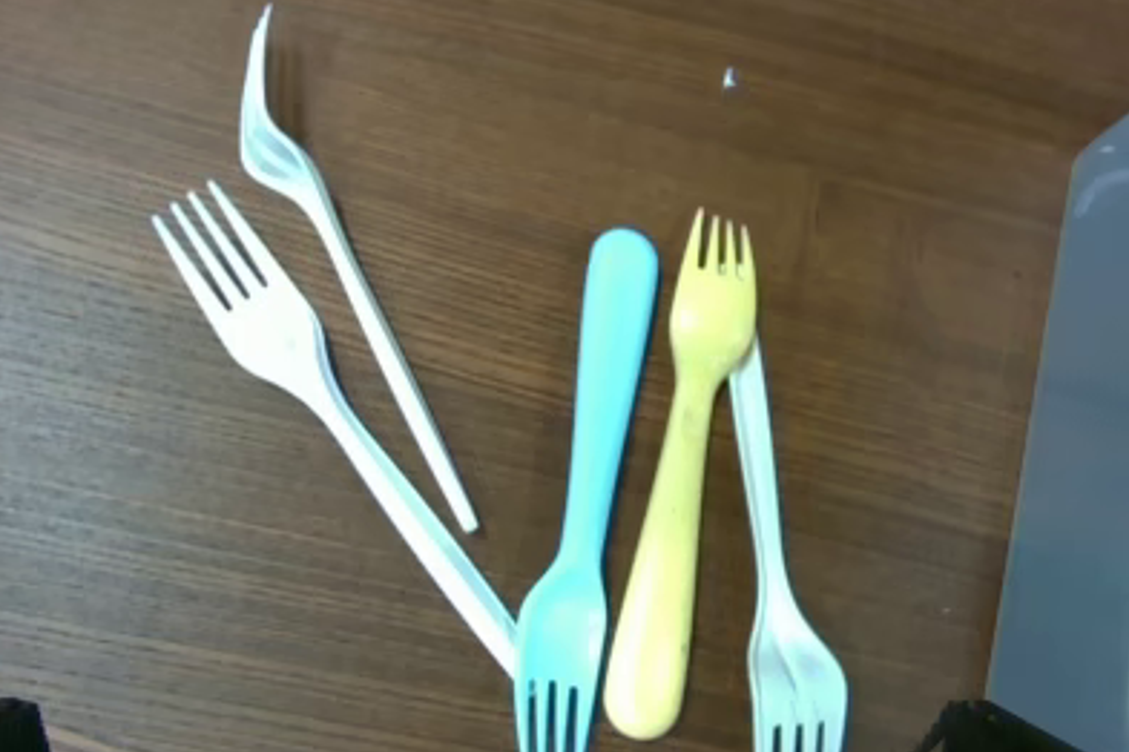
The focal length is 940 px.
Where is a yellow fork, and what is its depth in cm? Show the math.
Pixel: (716, 297)
Edge pixels: (631, 737), (732, 224)
Span in the image = √((732 - 631)² + (737 - 224)²) = 523 px
Physical span ≈ 15.9 cm
Distance from the camera = focal length · physical span / span in the image = 940 · 15.9 / 523 = 28.6 cm
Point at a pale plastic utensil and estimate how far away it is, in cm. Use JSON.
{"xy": [564, 609], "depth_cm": 26.1}
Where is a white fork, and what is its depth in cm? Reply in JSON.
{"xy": [800, 684], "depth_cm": 26.2}
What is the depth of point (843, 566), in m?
0.28
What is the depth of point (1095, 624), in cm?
25.2
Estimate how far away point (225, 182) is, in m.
0.28
